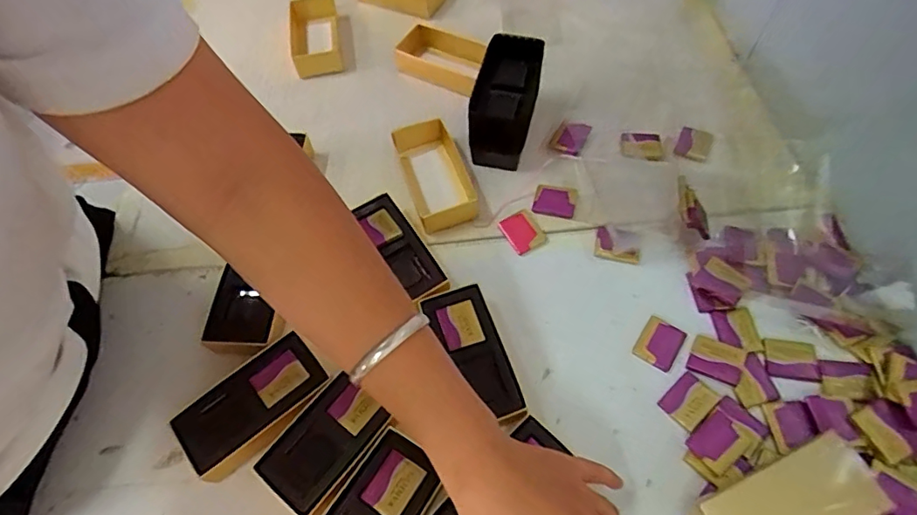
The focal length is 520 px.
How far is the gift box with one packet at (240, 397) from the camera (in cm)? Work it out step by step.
Opposite edges: (186, 457), (316, 357)
Real size: about 13.0 cm
Size in pixels = sqrt((316 - 186)^2 + (457 - 357)^2) = 164 px
Distance = focal length * real size / size in pixels = 520 * 13.0 / 164 = 41.2 cm
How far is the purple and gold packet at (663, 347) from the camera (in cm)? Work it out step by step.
Opposite edges: (670, 324), (648, 363)
Real size: about 3.8 cm
Size in pixels = sqrt((670 - 648)^2 + (363 - 324)^2) = 45 px
Distance = focal length * real size / size in pixels = 520 * 3.8 / 45 = 43.9 cm
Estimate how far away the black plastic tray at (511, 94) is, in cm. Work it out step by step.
Opposite edges: (519, 35), (486, 167)
Real size: about 13.8 cm
Size in pixels = sqrt((519 - 486)^2 + (167 - 35)^2) = 136 px
Distance = focal length * real size / size in pixels = 520 * 13.8 / 136 = 52.8 cm
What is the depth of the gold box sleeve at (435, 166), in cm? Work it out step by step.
Opposite edges: (420, 122), (454, 226)
Real size: about 11.2 cm
Size in pixels = sqrt((454 - 420)^2 + (226 - 122)^2) = 109 px
Distance = focal length * real size / size in pixels = 520 * 11.2 / 109 = 53.4 cm
